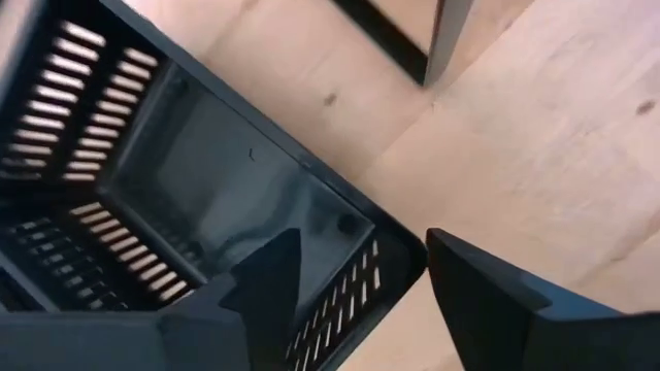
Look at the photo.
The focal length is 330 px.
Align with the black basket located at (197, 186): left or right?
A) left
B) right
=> A) left
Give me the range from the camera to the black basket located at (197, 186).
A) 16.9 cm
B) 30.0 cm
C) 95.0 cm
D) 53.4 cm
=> A) 16.9 cm
